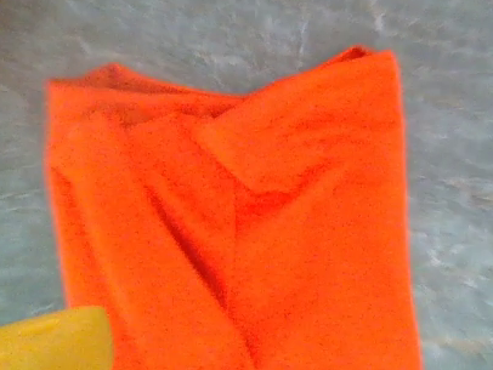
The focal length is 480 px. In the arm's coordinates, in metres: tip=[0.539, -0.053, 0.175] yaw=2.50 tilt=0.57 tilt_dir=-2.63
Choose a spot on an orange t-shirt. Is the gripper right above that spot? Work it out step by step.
Orange t-shirt: at (241, 250)
Where the gripper would land: (241, 229)
Gap right in the image ≈ -0.001 m
Gap up in the image ≈ -0.011 m
Image right, in the arm's axes = (cos(yaw), sin(yaw)) = (cos(2.50), sin(2.50)) = (-0.801, 0.598)
Image up, in the arm's axes = (-sin(yaw), cos(yaw)) = (-0.598, -0.801)
Move = gap right * image right + gap up * image up = -0.001 * (-0.801, 0.598) + (-0.011) * (-0.598, -0.801) = (0.007, 0.008) m
Goal = tip + move = (0.539, -0.053) + (0.007, 0.008) = (0.546, -0.045) m
Distance to move = sqrt(0.007^2 + 0.008^2) = 0.011 m
Lined up (within 0.02 m)? 0.011 < 0.02, so yes
